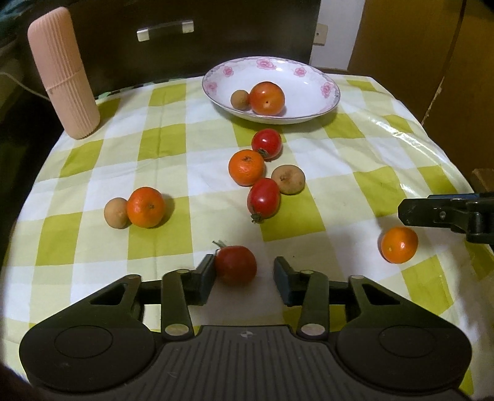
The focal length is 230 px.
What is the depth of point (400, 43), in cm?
50.6
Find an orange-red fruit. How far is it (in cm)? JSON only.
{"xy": [266, 98], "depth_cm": 24.4}
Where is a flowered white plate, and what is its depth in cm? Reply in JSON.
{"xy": [308, 80], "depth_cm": 31.1}
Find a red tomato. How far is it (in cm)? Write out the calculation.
Pixel: (236, 263)
Endpoints: (233, 245), (238, 285)
Apparent span = √((238 − 233)² + (285 − 245)²) = 40 px
Real span ≈ 2.8 cm
Distance = focal length × real span ÷ apparent span = 230 × 2.8 ÷ 40 = 16.1 cm
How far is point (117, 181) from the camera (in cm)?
21.4
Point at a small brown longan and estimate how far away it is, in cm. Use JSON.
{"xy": [240, 99], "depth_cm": 25.6}
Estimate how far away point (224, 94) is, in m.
0.291
